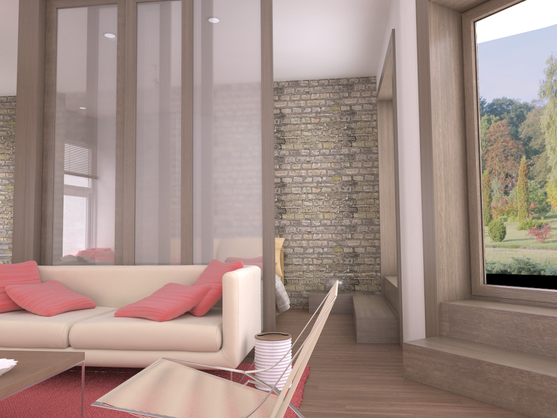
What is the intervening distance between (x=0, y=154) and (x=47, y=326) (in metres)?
5.48

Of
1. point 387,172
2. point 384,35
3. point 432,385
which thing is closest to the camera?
point 432,385

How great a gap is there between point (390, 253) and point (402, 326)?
201 cm

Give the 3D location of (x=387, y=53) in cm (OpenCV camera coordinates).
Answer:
(111, -158, 489)

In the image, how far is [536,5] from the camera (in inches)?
133

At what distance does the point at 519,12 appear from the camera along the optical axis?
137 inches

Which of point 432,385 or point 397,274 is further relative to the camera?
point 397,274

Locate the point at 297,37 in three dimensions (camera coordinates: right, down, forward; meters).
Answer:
(0.22, -1.94, 5.47)

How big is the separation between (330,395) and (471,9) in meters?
3.10

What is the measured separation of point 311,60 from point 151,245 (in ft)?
11.0

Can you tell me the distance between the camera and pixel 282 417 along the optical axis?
163cm

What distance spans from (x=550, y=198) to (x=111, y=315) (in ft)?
10.2

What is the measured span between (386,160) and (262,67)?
2736 mm

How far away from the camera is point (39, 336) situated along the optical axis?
3.07 m

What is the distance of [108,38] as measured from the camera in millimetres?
4398

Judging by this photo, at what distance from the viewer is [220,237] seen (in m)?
4.05

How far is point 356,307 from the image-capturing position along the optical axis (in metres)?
5.05

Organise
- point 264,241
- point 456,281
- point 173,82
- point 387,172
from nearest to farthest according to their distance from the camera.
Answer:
point 456,281, point 264,241, point 173,82, point 387,172

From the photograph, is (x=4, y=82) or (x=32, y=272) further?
(x=4, y=82)

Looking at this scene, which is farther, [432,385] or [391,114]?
[391,114]

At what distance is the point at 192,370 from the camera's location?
88.2 inches

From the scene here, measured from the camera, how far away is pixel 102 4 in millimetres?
4414

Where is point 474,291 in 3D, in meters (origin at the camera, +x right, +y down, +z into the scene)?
(1.50, 0.63, 3.70)
